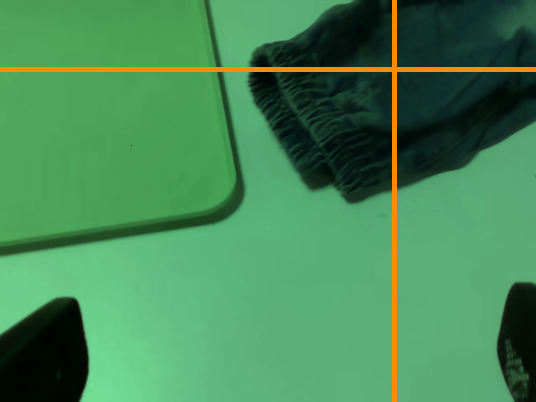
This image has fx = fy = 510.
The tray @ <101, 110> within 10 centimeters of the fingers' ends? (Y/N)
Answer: N
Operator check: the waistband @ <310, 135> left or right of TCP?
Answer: right
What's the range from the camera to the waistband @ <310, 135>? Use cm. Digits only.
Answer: 30.0
